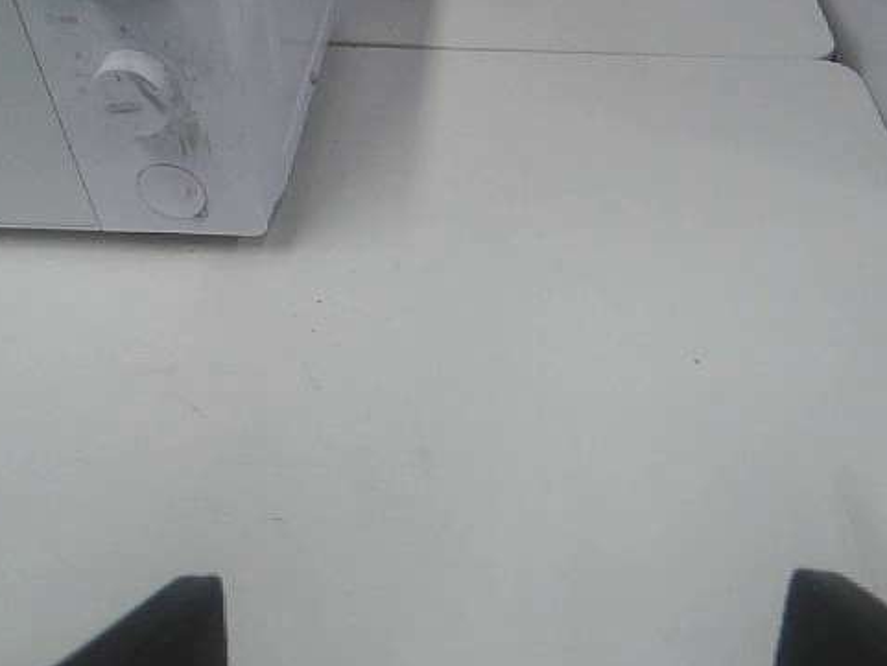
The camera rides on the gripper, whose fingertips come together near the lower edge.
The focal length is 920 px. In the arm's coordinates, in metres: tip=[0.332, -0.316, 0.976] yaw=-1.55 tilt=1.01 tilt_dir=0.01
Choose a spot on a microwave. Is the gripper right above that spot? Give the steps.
Microwave: at (192, 104)
Going straight down, the gripper lands: below the image
Offset right in the image ≈ -0.144 m
Offset up in the image ≈ 0.345 m
Image right, in the arm's axes = (cos(yaw), sin(yaw)) = (cos(-1.55), sin(-1.55)) = (0.021, -1.000)
Image up, in the arm's axes = (-sin(yaw), cos(yaw)) = (1.000, 0.021)
Move = offset right × image right + offset up × image up = -0.144 × (0.021, -1.000) + 0.345 × (1.000, 0.021) = (0.342, 0.151) m
Goal = tip + move = (0.332, -0.316) + (0.342, 0.151) = (0.674, -0.165) m
Distance to move = √(0.342² + 0.151²) = 0.374 m
Lined up (within 0.02 m)? 0.374 ≥ 0.02, so no
